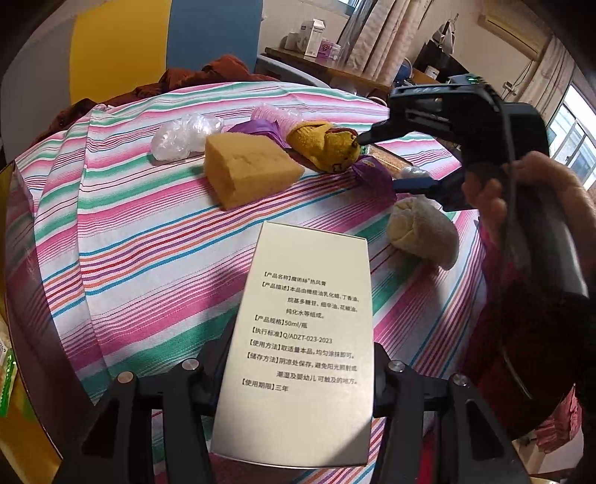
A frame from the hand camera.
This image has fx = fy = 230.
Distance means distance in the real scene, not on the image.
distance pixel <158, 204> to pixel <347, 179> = 19.0 centimetres
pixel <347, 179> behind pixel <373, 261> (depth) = 5.9 centimetres
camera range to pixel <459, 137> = 11.9 centimetres
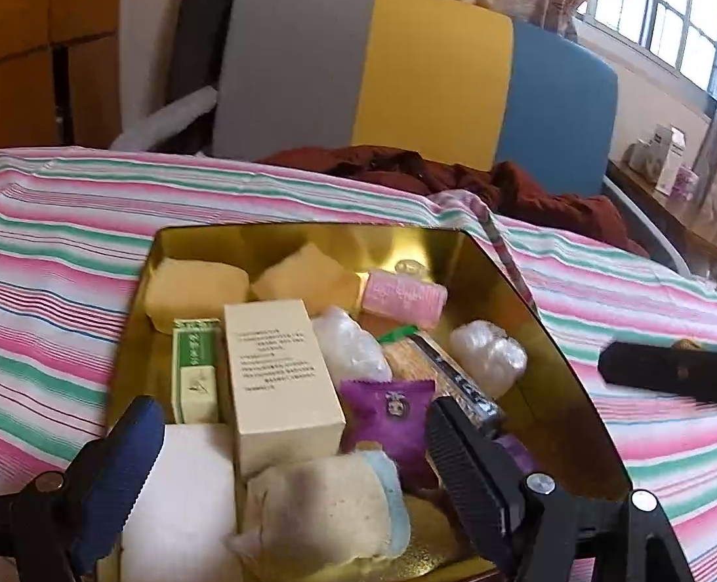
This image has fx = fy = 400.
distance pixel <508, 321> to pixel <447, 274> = 9.4 centimetres
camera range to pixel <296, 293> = 29.3 centimetres
